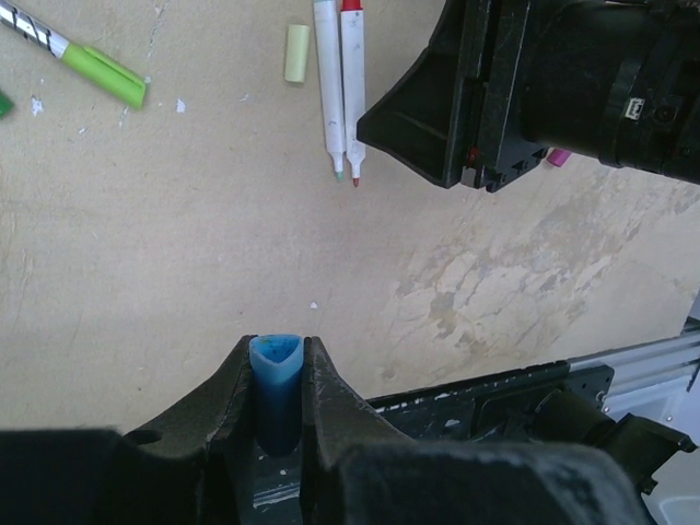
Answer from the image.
farther of the point at (376, 397) and the point at (56, 43) = The point at (376, 397)
the point at (656, 325) z distance from camera = 59.6 cm
depth to the point at (370, 317) = 37.9 cm
the point at (387, 330) depth (from camera) = 39.3 cm
the point at (3, 327) or the point at (372, 295) in front = The point at (3, 327)
dist the point at (387, 330) to the point at (3, 327) = 26.9 cm
